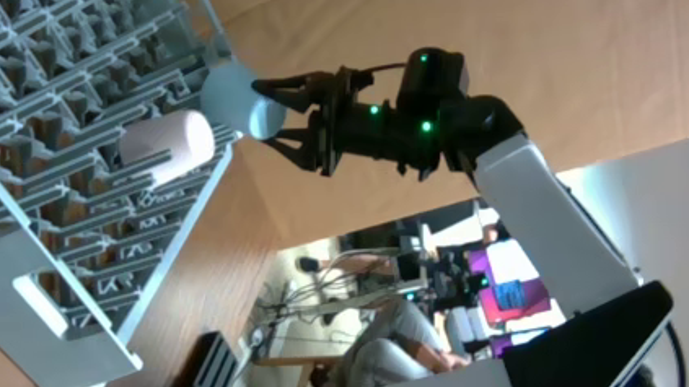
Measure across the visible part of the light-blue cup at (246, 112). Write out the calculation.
Real size ≈ 10.5 cm
Edges: (209, 75), (270, 136)
Size in the image = sqrt((270 - 209)^2 + (136 - 75)^2) = 86 px
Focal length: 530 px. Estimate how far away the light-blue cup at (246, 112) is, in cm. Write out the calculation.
Depth = focal length * real size / size in the image = 530 * 10.5 / 86 = 64.7 cm
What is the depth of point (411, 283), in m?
2.46
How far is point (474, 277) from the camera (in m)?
2.48
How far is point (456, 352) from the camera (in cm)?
254.8
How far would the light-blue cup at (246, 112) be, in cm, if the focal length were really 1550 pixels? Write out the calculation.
Depth = focal length * real size / size in the image = 1550 * 10.5 / 86 = 189.2 cm
